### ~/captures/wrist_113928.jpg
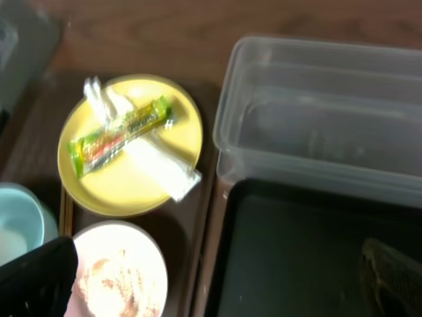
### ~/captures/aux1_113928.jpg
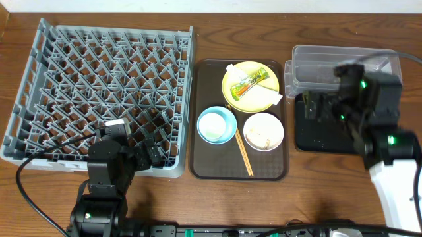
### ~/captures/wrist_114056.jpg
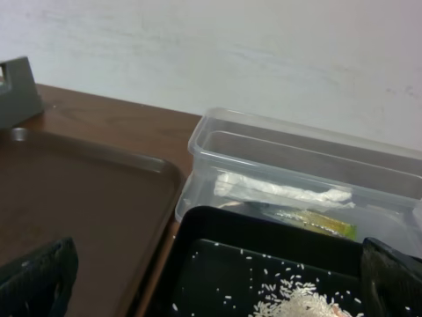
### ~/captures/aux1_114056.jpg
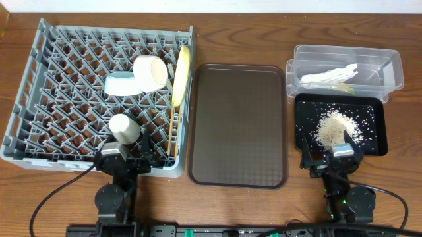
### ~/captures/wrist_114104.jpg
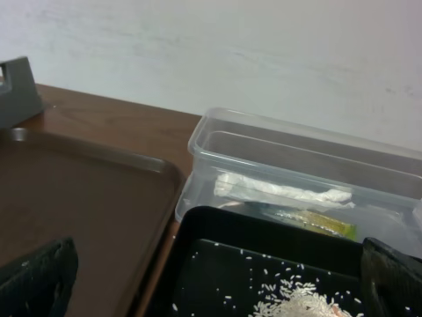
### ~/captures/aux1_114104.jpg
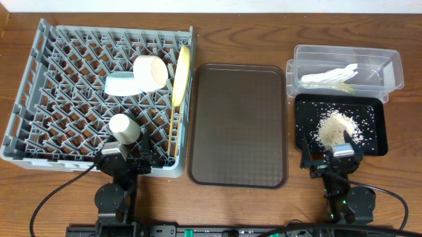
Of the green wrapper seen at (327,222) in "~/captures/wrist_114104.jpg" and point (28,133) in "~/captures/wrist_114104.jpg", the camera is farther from point (28,133) in "~/captures/wrist_114104.jpg".
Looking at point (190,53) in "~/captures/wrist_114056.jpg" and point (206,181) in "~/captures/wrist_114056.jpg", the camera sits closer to point (206,181) in "~/captures/wrist_114056.jpg".
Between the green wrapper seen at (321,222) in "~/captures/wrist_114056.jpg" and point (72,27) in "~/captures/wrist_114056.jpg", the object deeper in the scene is point (72,27) in "~/captures/wrist_114056.jpg".
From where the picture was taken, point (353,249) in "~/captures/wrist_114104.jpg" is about 11.8 inches away.
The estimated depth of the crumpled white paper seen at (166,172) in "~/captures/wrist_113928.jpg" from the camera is 12.8 inches.
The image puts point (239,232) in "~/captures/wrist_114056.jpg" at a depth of 12.4 inches.
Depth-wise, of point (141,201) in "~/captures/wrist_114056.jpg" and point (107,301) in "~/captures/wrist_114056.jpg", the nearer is point (107,301) in "~/captures/wrist_114056.jpg".
